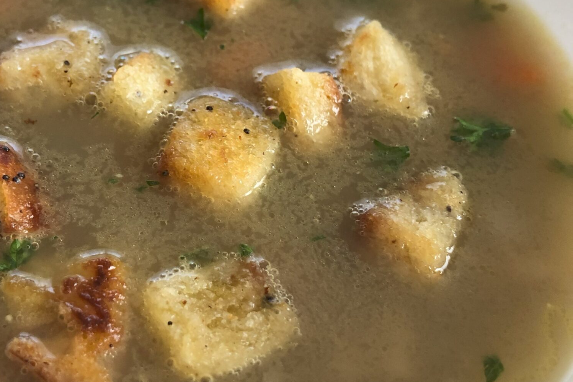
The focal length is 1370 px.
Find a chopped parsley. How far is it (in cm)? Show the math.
Position in the image: (480, 132)
Edges: (451, 132), (513, 131)
Size in pixels = sqrt((513 - 451)**2 + (132 - 131)**2) = 62 px
Actual size ~ 1.2 cm
Distance from the camera = focal length * actual size / size in pixels = 1370 * 1.2 / 62 = 26.5 cm
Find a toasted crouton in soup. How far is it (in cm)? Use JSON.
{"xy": [83, 335], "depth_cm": 23.0}
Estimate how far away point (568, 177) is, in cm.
25.9
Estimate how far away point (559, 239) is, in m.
0.25
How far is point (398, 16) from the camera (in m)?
0.29
